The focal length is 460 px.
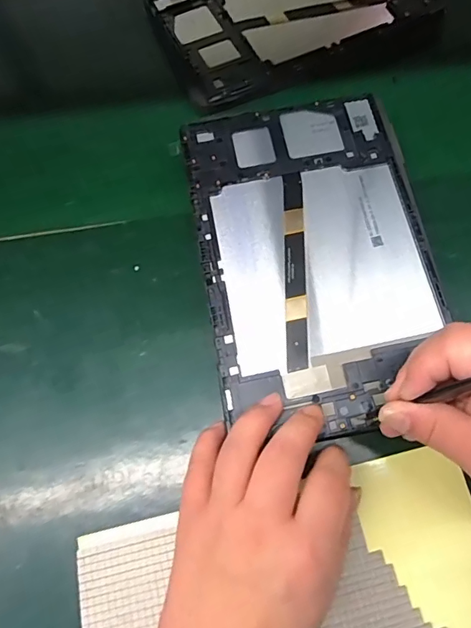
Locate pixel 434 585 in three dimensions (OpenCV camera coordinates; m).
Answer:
(0.117, 0.157, 0.262)

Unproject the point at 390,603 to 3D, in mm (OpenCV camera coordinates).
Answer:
(89, 164, 259)

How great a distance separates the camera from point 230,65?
1.295 ft

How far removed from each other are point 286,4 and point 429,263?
0.29 m

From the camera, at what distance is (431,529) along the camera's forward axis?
0.890ft

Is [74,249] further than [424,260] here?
Yes

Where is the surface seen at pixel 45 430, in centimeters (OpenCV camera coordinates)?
(-11.7, 7.2, 30.9)

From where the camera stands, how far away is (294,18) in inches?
16.16

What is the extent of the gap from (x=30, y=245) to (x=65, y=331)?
77mm

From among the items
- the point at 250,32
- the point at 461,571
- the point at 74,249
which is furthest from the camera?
the point at 250,32

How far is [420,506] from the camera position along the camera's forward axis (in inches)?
10.85

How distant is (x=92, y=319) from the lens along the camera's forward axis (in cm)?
33.3

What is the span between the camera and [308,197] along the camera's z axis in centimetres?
31.7

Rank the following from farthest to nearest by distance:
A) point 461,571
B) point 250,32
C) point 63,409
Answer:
point 250,32
point 63,409
point 461,571

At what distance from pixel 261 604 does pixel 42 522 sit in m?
0.15

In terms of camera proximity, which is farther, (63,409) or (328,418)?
(63,409)

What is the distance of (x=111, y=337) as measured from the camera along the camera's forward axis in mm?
326

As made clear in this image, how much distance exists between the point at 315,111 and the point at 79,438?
284 mm

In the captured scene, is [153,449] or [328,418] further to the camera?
[153,449]

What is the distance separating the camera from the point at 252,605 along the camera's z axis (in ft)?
0.69

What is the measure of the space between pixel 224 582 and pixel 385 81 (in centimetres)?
40.0

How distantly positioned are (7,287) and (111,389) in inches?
4.33

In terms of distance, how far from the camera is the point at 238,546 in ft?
0.73
